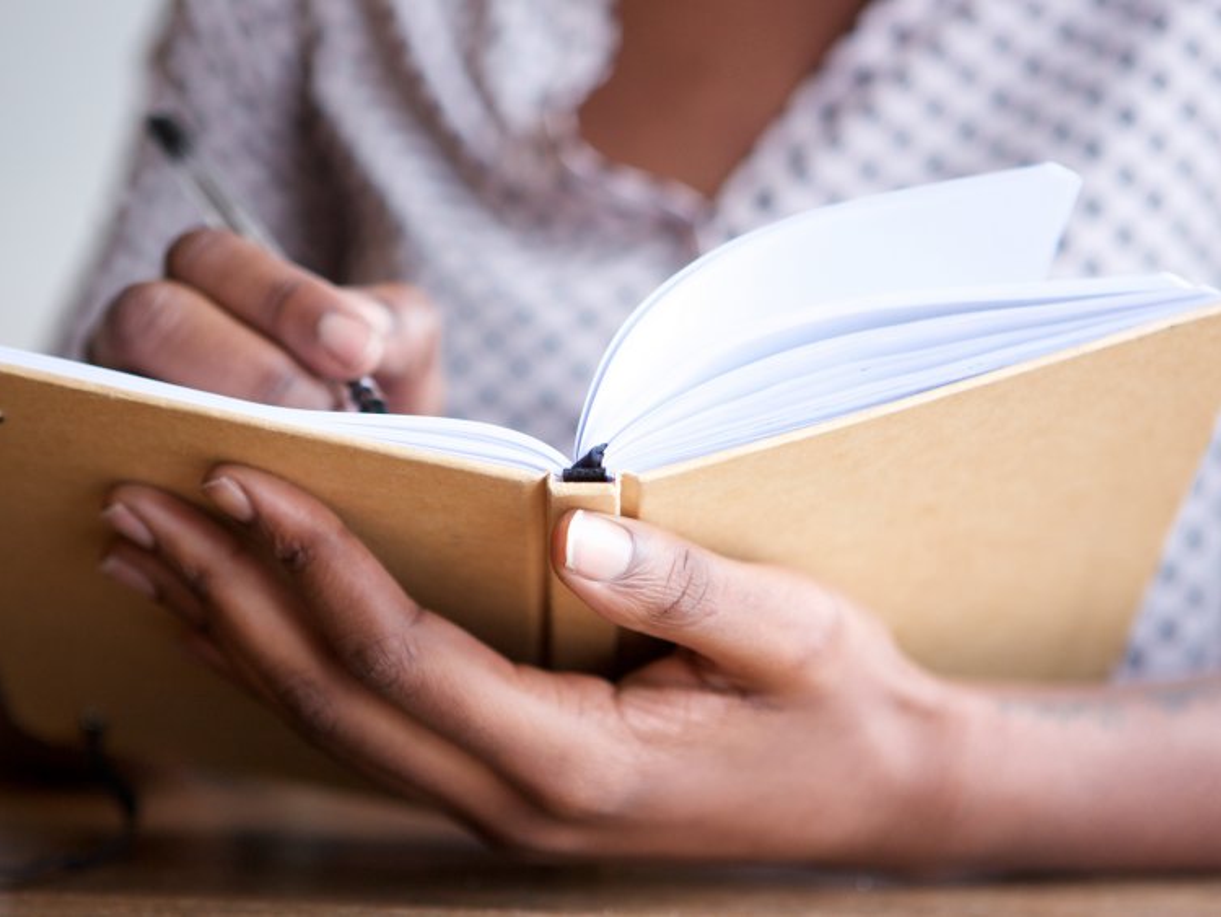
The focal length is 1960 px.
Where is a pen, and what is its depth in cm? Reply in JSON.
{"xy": [231, 220], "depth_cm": 48.9}
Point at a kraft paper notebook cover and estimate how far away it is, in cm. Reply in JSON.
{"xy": [468, 528], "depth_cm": 36.5}
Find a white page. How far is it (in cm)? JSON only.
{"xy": [306, 419], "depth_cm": 34.8}
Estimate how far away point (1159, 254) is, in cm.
56.4
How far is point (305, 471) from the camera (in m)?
0.358
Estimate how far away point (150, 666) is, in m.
0.452
